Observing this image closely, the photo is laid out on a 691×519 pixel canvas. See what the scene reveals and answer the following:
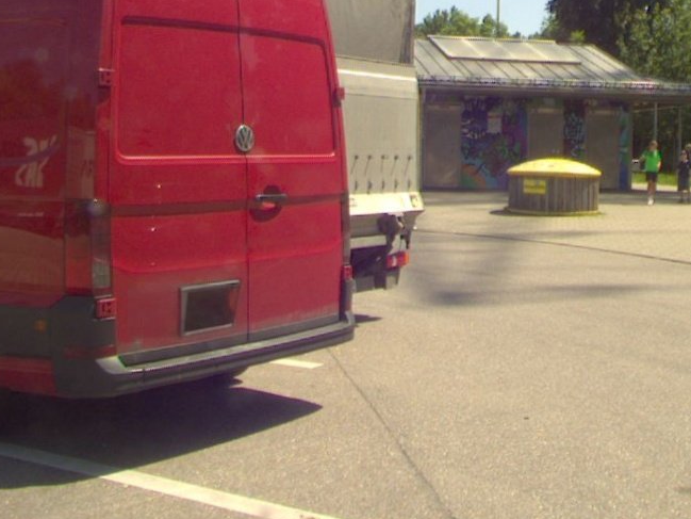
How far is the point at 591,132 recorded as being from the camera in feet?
97.4

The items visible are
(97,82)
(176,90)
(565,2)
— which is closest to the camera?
(97,82)

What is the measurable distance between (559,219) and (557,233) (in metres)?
2.33

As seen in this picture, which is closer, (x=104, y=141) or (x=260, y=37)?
(x=104, y=141)

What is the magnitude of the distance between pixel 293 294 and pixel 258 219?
48 centimetres

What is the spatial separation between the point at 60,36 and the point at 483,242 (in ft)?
40.3

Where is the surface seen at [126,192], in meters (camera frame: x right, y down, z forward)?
(-1.04, -0.31, 5.04)

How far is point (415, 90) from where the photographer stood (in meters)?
9.44

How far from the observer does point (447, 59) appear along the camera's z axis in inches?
1171

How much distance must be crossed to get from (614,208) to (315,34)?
59.5ft

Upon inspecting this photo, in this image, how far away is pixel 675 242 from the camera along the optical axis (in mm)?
16484

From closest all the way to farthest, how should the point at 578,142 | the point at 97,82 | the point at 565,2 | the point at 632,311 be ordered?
the point at 97,82 < the point at 632,311 < the point at 578,142 < the point at 565,2

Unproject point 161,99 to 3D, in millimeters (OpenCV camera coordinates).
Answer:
(-901, -760, 5167)

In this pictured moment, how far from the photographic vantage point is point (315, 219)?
6009 millimetres

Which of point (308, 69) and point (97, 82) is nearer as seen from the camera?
point (97, 82)

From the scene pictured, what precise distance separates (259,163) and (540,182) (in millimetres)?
15633

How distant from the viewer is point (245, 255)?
18.2 feet

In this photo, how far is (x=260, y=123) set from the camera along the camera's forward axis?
5649 mm

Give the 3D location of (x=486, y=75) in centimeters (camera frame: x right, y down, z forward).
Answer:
(388, -485, 2820)

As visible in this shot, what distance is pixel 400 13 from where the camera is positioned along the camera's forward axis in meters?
9.23

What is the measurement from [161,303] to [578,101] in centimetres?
2589

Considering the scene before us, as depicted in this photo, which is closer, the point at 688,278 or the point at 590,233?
the point at 688,278

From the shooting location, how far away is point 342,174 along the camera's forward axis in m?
6.23
